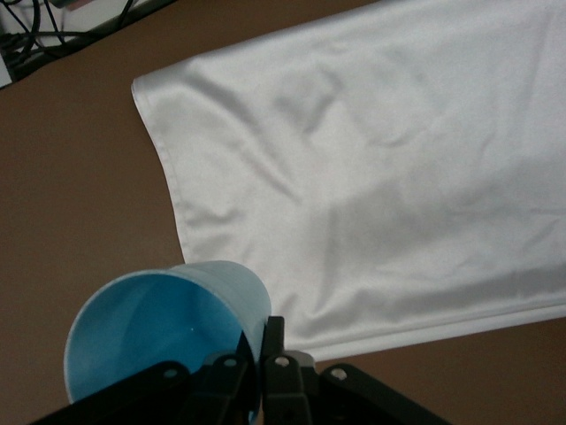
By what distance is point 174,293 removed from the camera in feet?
0.64

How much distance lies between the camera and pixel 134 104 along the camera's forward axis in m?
0.38

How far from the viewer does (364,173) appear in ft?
1.18

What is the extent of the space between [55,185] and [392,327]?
413 mm

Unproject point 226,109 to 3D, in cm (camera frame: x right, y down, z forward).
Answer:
(-6.3, -11.4, 36.5)

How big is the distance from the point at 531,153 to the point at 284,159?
25.1 cm

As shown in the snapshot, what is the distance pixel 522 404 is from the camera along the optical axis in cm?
35.6

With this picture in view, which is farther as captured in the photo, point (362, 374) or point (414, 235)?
point (414, 235)

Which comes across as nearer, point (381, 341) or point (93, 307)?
point (93, 307)

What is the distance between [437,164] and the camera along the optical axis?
0.35 meters

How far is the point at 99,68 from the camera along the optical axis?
0.38 metres

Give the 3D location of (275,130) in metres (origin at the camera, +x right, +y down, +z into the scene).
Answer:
(-0.011, -0.091, 0.365)

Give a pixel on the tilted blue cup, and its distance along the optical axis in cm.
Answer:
[151,328], 17.6 cm

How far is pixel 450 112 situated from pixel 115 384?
0.36 meters

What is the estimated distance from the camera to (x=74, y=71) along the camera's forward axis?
388mm

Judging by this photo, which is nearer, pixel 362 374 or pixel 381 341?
pixel 362 374

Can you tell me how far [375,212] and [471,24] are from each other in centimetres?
21.1

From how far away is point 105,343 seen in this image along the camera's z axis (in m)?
0.15
